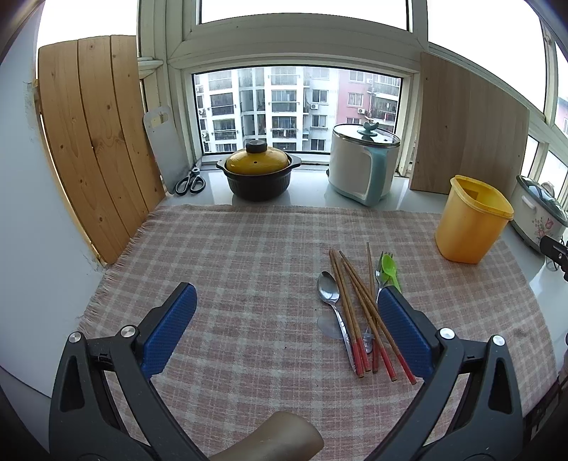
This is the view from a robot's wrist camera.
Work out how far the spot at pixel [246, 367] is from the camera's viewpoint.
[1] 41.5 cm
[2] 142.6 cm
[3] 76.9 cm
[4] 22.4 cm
4

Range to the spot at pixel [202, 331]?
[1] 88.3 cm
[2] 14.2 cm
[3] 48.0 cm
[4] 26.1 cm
4

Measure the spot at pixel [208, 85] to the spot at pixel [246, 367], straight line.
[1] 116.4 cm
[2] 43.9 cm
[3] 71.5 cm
3

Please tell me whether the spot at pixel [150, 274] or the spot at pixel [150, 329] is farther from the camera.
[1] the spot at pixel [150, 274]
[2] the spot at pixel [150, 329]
1

